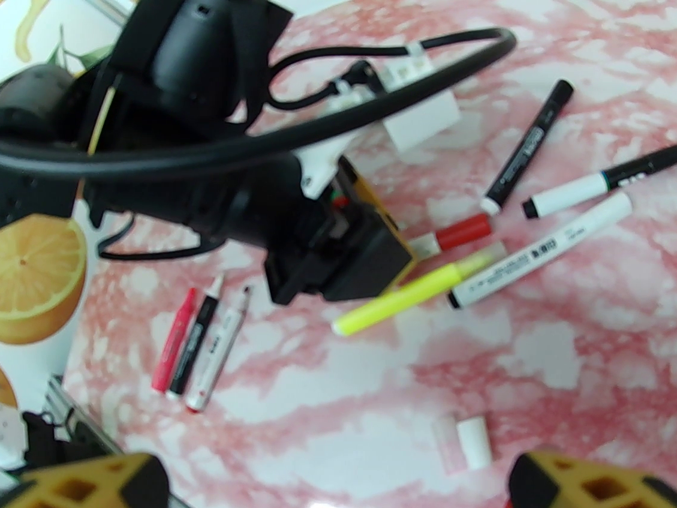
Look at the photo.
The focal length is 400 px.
Which way does the red cap at (475, 227) travel if it's shoved inward, toward the photo's middle, left or right? -> left
The red cap at (475, 227) would end up on which side, left or right, if the picture were turned through 360°? -> right
